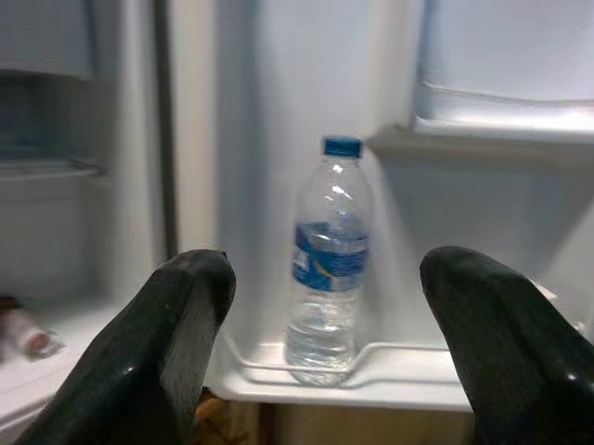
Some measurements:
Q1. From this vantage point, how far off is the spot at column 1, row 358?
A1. 39.1 cm.

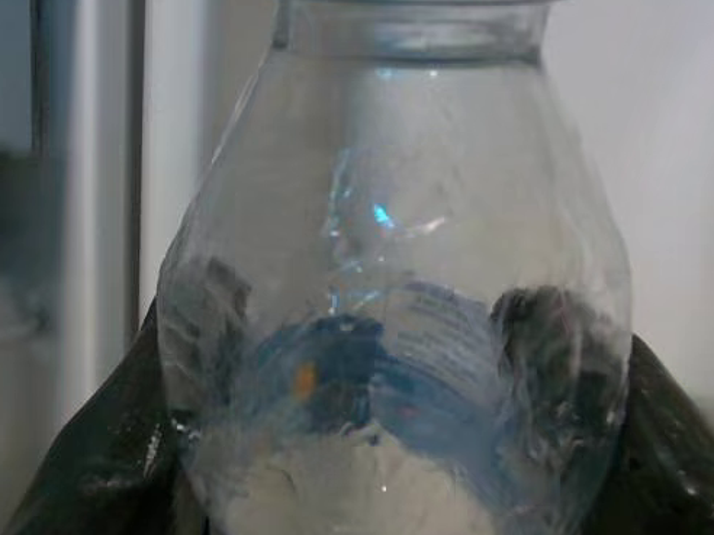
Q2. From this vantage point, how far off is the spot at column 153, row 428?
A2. 6.3 cm.

